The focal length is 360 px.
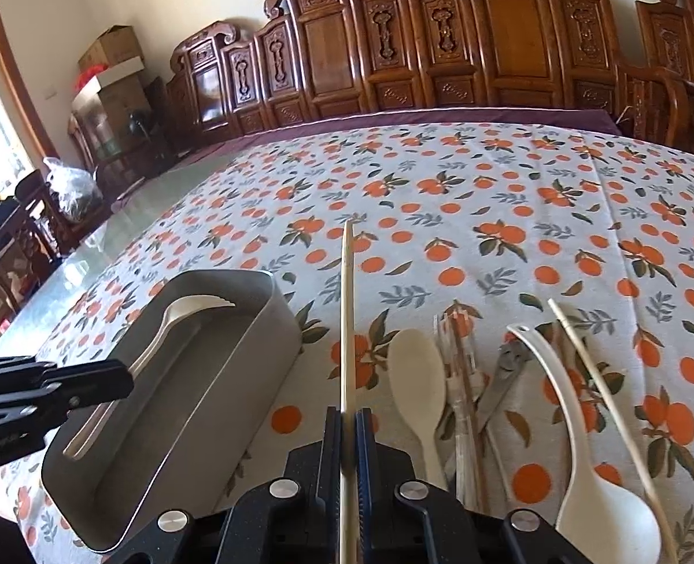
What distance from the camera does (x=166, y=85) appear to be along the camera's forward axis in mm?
1662

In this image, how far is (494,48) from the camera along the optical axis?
36.80 inches

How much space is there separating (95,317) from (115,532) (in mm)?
325

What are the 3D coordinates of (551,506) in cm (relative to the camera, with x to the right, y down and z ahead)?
(10.1, 10.5, 12.6)

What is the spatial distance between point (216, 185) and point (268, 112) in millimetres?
1022

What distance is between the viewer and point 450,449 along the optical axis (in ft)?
0.549

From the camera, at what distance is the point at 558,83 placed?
881 mm

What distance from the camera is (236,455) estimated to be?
0.187 metres

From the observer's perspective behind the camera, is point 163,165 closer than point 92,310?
No

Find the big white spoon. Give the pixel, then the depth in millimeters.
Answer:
(599,497), 115 millimeters

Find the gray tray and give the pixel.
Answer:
(258, 347)

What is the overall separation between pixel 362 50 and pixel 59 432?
1.417 meters

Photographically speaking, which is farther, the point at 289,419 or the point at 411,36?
the point at 411,36

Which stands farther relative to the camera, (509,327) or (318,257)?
(318,257)

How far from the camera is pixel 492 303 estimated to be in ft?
0.782

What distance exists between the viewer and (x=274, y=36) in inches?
50.03

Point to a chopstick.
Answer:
[347,335]

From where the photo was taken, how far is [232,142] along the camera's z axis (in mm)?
1534

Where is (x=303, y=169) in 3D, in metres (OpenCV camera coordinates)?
(-0.070, -0.184, 0.557)

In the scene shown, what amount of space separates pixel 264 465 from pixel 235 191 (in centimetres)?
48.7
